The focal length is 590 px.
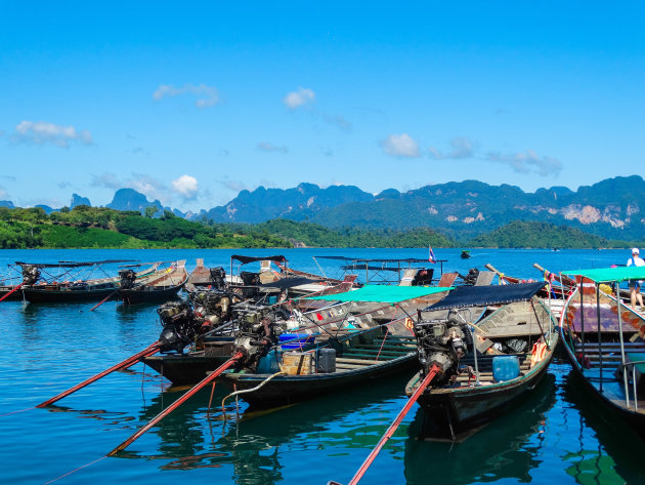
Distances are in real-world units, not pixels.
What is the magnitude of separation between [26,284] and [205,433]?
104 feet

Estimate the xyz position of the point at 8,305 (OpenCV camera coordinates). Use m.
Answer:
(-21.17, 4.21, 39.69)

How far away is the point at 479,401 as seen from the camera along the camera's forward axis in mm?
12516

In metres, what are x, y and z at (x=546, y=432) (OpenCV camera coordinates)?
(5.22, 4.42, 13.73)

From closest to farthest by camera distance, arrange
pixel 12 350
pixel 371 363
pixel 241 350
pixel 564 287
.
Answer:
pixel 241 350 → pixel 371 363 → pixel 12 350 → pixel 564 287

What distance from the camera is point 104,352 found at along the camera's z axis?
2341 centimetres

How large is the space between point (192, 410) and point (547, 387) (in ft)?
34.1

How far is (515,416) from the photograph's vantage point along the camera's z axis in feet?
47.9

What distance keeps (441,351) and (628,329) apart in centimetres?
969

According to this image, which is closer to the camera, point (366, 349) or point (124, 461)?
point (124, 461)

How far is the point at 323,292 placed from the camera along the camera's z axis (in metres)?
33.4

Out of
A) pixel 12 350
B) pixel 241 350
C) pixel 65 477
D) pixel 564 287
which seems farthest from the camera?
pixel 564 287

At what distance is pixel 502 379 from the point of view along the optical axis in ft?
45.7

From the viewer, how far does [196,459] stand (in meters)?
11.8

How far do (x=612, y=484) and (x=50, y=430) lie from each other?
1185 cm

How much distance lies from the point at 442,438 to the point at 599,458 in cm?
316

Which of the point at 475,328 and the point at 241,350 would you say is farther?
the point at 475,328

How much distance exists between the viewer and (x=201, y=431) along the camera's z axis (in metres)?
13.6

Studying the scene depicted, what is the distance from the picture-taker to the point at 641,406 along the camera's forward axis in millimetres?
11508

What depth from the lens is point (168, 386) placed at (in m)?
17.8

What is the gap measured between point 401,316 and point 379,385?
19.8 feet

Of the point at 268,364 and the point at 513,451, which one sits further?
the point at 268,364

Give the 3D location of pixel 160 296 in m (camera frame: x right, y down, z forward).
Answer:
(-12.08, 4.04, 43.78)
